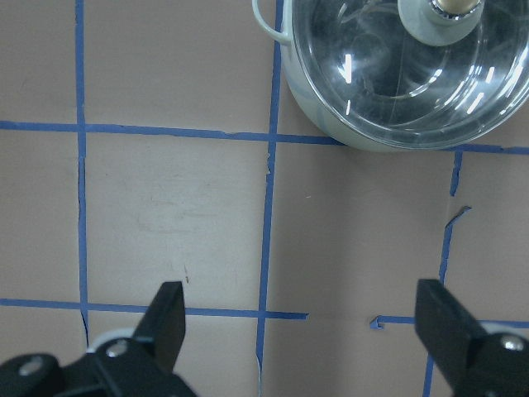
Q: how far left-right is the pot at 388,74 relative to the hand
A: 4.4 inches right.
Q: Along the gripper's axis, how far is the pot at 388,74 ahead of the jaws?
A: Approx. 11.7 inches.
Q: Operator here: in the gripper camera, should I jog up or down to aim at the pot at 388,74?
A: Up.
